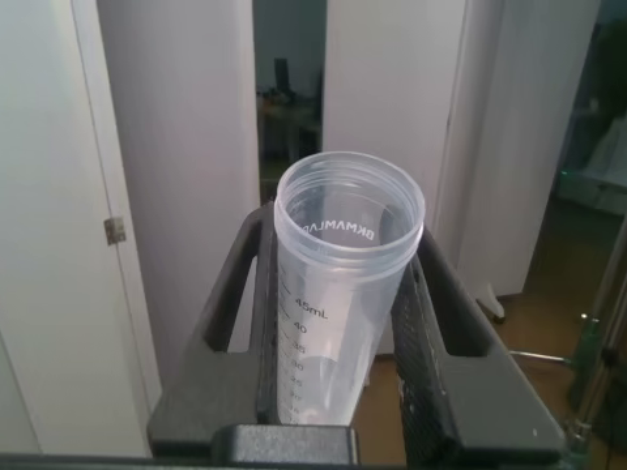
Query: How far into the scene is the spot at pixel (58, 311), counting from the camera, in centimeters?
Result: ~78.6 centimeters
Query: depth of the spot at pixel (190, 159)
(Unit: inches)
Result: ~33.6 inches
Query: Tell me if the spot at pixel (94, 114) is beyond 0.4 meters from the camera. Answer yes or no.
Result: yes
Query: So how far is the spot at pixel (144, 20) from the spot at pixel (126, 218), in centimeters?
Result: ~37.0 centimeters
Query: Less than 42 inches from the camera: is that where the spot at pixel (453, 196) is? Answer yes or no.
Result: no
